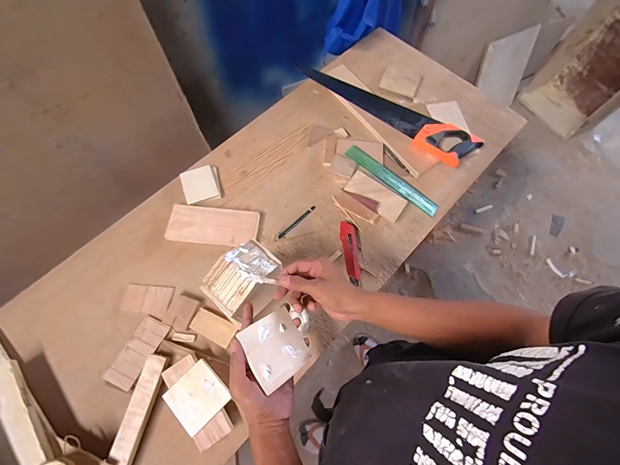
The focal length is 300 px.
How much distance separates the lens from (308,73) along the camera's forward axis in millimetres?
844

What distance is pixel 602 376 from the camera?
0.669 ft

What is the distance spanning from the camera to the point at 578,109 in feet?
5.916

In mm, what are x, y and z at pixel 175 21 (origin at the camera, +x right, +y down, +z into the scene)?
(-366, -573, 821)

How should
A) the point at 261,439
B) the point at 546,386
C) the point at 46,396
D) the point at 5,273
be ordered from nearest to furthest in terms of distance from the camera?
the point at 546,386 → the point at 261,439 → the point at 46,396 → the point at 5,273

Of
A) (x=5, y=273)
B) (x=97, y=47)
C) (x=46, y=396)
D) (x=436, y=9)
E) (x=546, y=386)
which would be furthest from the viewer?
(x=436, y=9)

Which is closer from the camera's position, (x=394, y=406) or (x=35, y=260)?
(x=394, y=406)

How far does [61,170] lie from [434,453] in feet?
3.369

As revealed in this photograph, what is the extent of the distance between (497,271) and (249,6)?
4.891ft

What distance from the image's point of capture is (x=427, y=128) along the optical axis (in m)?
0.756

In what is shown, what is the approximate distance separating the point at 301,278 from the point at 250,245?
0.354 ft

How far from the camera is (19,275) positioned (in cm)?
102.0

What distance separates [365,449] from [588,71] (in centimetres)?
229.2

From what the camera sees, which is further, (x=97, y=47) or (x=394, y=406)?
(x=97, y=47)

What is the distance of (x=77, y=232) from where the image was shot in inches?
38.78

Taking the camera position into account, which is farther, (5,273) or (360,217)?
(5,273)

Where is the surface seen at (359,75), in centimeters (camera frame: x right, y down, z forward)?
(13.8, -44.2, 84.9)

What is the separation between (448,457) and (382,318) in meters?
0.203

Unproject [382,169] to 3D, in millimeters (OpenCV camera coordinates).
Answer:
(177, -154, 735)

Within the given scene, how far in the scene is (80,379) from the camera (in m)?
0.562

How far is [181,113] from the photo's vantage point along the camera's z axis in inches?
35.81

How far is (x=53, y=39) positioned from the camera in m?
0.659

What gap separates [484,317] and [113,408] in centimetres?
64.1
